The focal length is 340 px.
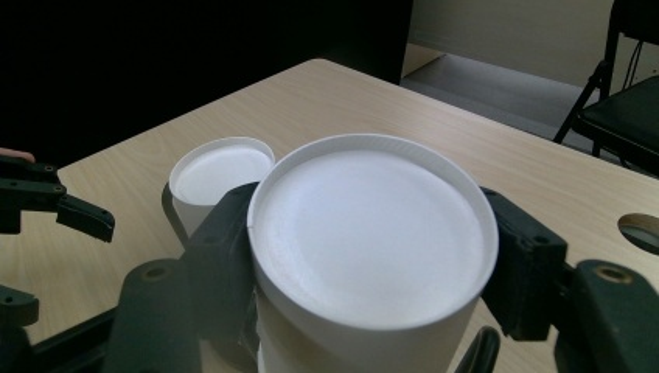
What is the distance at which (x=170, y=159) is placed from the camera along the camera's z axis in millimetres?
445

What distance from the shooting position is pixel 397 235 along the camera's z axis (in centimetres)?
8.0

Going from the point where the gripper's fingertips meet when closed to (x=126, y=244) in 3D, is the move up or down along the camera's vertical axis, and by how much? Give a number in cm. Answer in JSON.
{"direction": "down", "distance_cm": 5.3}

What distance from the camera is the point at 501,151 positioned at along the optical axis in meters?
0.40

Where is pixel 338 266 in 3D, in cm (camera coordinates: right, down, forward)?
(0.2, 1.8, 7.5)

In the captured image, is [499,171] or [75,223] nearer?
[75,223]

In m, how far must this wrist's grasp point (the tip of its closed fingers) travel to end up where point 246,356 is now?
0.18

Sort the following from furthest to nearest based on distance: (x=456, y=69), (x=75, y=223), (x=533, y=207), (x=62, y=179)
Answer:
(x=456, y=69)
(x=62, y=179)
(x=533, y=207)
(x=75, y=223)

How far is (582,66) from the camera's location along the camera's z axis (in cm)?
131.5

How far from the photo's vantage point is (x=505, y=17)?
142.5 cm

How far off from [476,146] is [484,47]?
1393 mm

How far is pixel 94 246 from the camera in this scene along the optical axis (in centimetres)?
34.2

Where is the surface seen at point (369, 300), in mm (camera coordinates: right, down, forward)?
(8, 24, 70)

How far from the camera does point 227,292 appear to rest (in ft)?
0.23

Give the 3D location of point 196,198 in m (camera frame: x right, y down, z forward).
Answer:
(-0.061, 0.006, 0.156)

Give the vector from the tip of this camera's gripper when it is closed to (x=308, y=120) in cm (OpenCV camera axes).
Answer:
(-3.8, -10.1, 37.5)

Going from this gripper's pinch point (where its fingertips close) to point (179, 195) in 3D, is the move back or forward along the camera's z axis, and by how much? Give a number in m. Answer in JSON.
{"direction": "forward", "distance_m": 0.047}

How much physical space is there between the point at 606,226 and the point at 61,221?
1.482 ft

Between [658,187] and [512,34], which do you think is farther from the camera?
[512,34]

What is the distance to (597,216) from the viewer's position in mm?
318

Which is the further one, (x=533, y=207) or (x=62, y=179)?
(x=62, y=179)

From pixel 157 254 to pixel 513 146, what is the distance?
1.358 feet

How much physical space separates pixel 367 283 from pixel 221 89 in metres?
1.00

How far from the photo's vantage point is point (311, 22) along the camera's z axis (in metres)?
1.08

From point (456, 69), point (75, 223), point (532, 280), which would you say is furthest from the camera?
point (456, 69)

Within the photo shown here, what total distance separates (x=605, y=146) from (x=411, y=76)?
4.276 feet

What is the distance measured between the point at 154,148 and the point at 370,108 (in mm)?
311
